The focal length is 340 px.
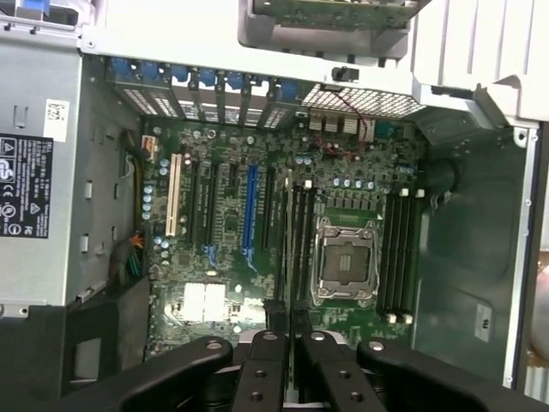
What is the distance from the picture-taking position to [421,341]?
390 millimetres

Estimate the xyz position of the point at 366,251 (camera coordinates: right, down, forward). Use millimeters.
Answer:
(109, 49, 395)

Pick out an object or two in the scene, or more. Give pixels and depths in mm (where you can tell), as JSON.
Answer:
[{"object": "green motherboard", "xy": [232, 232], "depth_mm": 376}, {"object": "square silver CPU socket", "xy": [345, 257], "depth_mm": 392}, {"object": "ram", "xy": [289, 257]}]

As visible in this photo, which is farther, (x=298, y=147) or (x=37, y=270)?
(x=298, y=147)

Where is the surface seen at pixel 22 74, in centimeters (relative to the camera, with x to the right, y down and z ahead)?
(-15.6, -8.5, 20.8)

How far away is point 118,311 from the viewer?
0.823 feet

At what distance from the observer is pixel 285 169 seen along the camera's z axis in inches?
15.03

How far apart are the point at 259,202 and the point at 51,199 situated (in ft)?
0.68

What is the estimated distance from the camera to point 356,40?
0.40 m

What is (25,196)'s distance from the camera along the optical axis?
0.21 metres

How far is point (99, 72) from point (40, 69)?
38mm

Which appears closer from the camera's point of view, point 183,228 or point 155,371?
point 155,371

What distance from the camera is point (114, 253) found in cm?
29.7

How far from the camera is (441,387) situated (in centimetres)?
8.2

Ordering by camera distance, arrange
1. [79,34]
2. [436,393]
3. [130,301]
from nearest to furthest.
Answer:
[436,393]
[79,34]
[130,301]

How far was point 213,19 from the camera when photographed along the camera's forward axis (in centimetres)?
38.2

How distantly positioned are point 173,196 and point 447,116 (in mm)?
275

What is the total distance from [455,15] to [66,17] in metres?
0.44
